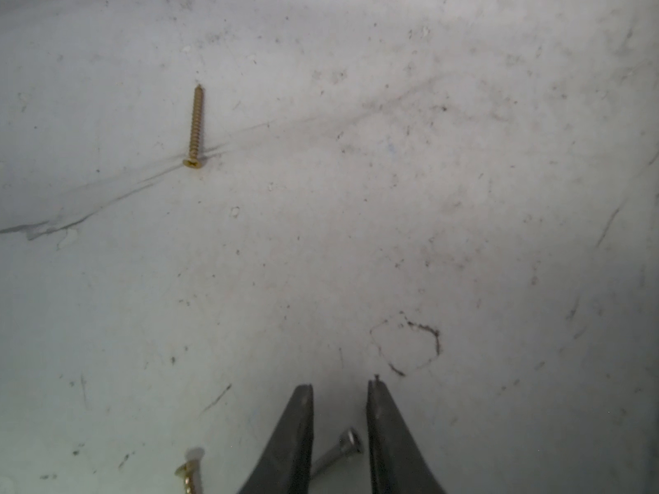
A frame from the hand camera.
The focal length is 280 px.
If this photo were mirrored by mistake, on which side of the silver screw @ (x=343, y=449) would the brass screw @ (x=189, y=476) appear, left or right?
Right

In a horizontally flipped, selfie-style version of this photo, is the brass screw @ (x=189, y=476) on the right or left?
Right

